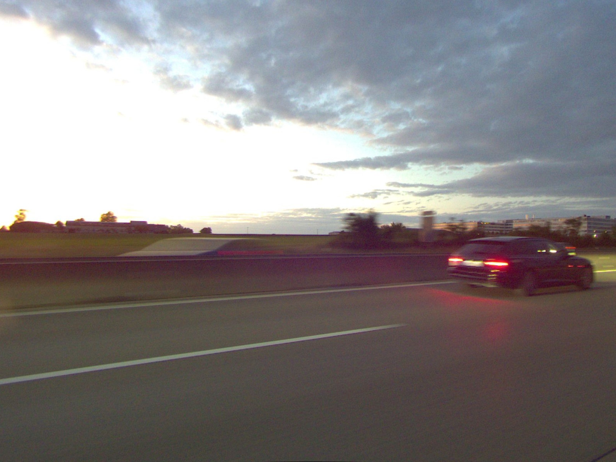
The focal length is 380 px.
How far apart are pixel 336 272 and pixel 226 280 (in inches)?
127

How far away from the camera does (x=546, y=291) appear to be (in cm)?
990

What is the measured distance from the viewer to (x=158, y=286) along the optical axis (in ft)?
27.5

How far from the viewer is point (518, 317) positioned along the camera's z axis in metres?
6.94

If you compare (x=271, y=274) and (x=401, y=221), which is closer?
(x=271, y=274)

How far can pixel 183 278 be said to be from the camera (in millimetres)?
8696

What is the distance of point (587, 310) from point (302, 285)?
20.7 ft

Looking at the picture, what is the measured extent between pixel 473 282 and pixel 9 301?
30.4ft

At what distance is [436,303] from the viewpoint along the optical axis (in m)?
8.22

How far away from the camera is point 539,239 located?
5737cm

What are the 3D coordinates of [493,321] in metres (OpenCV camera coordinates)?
(3.26, 1.53, 6.58)

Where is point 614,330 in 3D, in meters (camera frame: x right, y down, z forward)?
(5.01, 1.56, 6.09)

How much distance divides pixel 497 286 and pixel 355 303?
3.49 m

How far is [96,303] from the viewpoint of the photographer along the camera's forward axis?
7656 millimetres

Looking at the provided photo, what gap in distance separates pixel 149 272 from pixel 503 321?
716 centimetres

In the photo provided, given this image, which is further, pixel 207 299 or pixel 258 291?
pixel 258 291

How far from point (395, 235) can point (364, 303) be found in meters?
37.1

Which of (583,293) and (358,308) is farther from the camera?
(583,293)

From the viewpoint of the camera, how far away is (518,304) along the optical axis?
26.7ft

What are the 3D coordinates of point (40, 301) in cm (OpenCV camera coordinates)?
(-505, 128, 725)

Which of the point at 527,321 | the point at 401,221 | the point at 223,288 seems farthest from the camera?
the point at 401,221

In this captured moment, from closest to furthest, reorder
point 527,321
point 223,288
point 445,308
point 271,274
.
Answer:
point 527,321
point 445,308
point 223,288
point 271,274

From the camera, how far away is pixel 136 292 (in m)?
8.12
